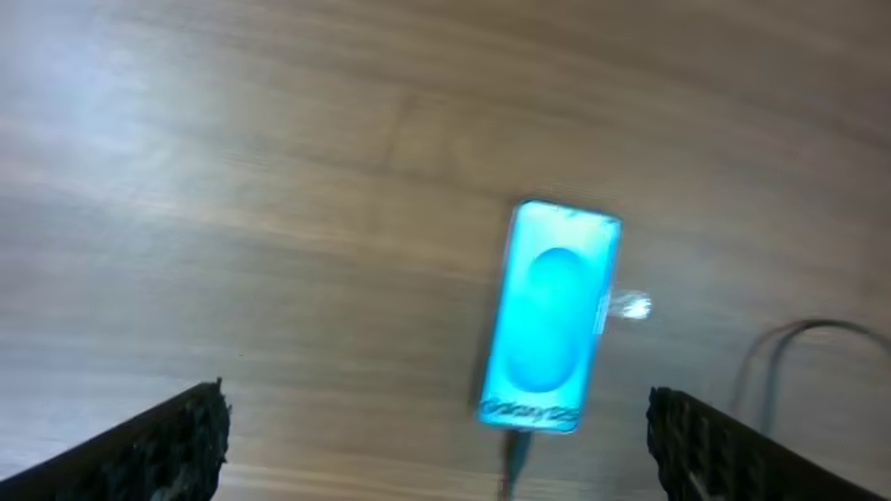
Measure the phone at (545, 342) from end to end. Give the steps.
Physical span ≈ 14.4 cm
Edges: (530, 428), (570, 208)
Apparent span = √((570 - 530)² + (428 - 208)²) = 224 px
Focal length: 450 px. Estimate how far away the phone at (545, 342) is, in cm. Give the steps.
Distance = focal length × physical span / apparent span = 450 × 14.4 / 224 = 28.9 cm
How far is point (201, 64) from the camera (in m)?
0.245
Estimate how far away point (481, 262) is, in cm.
28.4
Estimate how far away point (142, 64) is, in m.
0.240
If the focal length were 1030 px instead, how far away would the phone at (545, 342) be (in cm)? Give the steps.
Distance = focal length × physical span / apparent span = 1030 × 14.4 / 224 = 66.2 cm
